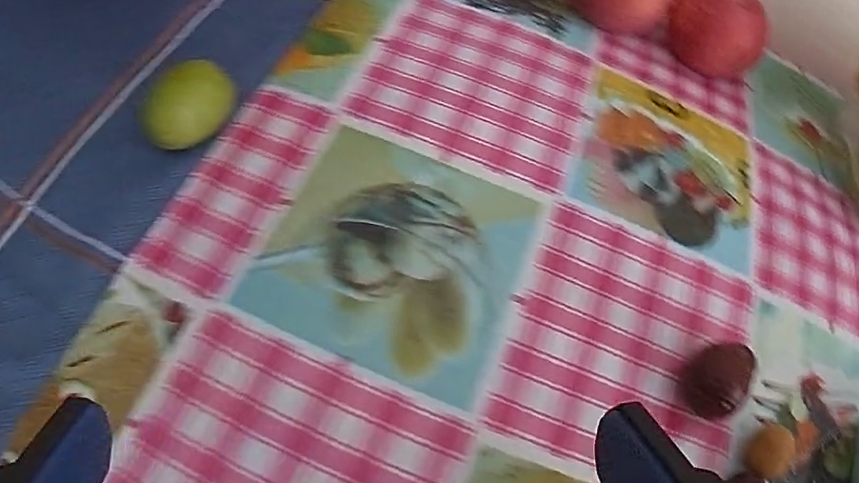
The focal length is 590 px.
### From what you can see, is the green lime too wide to fit between fingers opened to 9 centimetres?
A) No
B) Yes
A

### If the camera stays put, does the green lime need to go right or left to end up horizontally centred?
A) right
B) left
A

